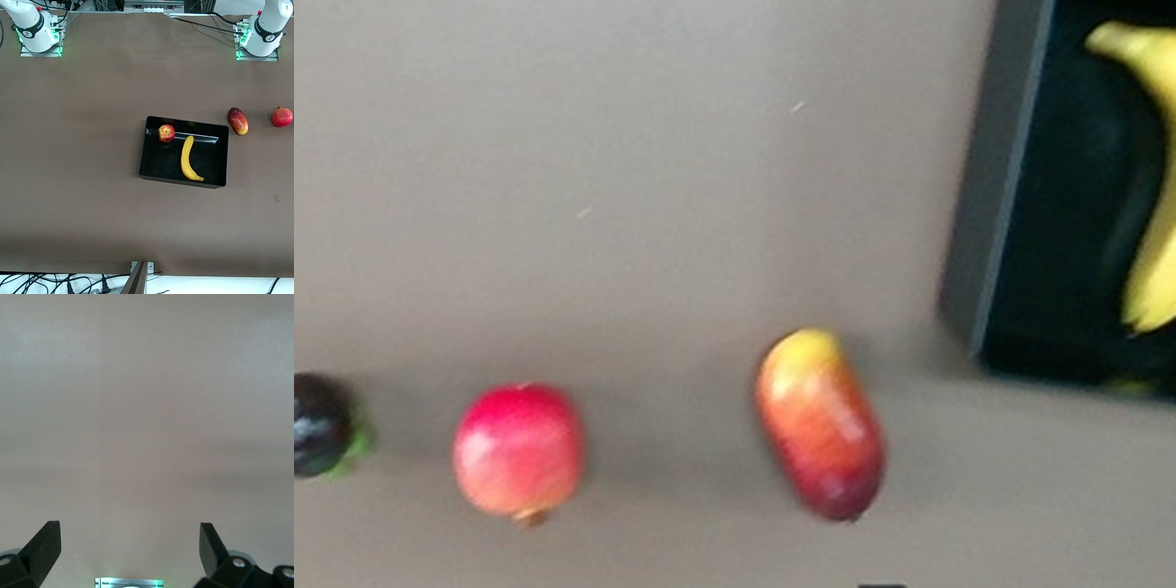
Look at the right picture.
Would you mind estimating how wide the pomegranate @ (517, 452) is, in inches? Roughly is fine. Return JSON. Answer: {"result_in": 3}
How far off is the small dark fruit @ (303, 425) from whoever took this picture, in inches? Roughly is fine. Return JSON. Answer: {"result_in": 24}
